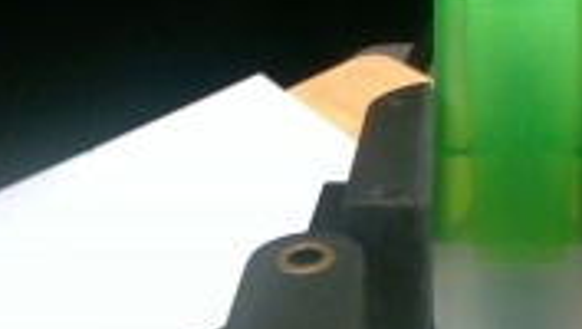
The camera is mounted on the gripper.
How long would a straight line from the highlighter located at (517,205) to the spot at pixel (70,281) be (inches)? Answer in JSON.
Answer:
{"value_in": 13.2}
How long would a straight line from the spot at pixel (399,281) to the spot at pixel (537,327) be (inches)? Answer in JSON.
Answer:
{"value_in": 1.0}
How long would a straight line from the spot at pixel (123,80) to the spot at pixel (225,156) be (inches)? Answer in JSON.
Answer:
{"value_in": 19.5}
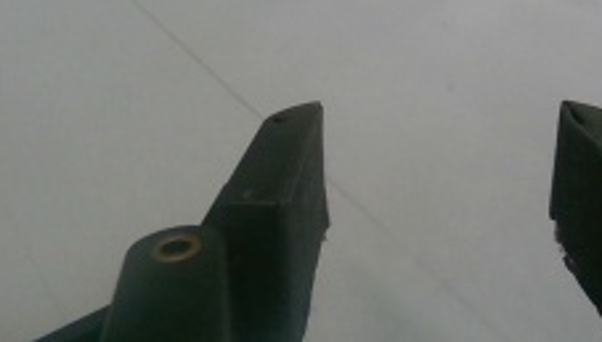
How long would a straight line from the spot at pixel (491,9) to the spot at pixel (544,120) be (inches)? Answer in JSON.
Answer:
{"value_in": 2.8}
How long would a straight line from the spot at pixel (232,64) to the spot at pixel (340,123) be (inches)? Answer in JSON.
Answer:
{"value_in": 2.5}
How long would a straight line from the spot at pixel (38,168) to the spot at pixel (311,30) be (inches)? Answer in JSON.
Answer:
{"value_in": 5.0}
